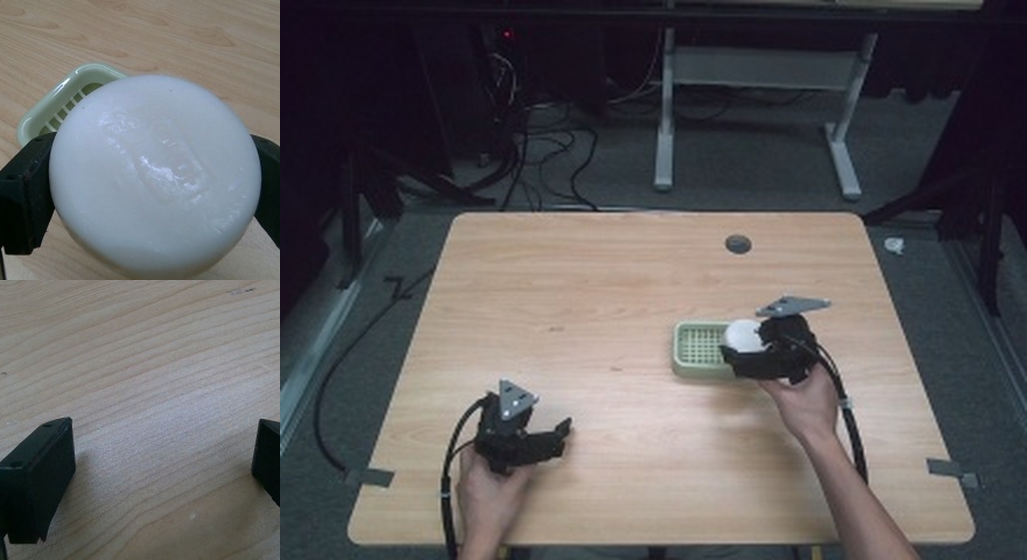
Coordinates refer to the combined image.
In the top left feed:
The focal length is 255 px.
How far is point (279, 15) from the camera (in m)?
0.251
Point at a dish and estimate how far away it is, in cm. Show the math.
Pixel: (55, 110)
Edge pixels: (17, 138), (108, 66)
Size in the image = √((108 - 17)² + (138 - 66)²) = 116 px
Physical size ≈ 8.0 cm
Depth = focal length × physical size / size in the image = 255 × 8.0 / 116 = 17.6 cm
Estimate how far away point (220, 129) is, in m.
0.076
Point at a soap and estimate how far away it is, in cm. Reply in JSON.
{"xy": [154, 175], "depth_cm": 7.0}
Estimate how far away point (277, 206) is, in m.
0.074
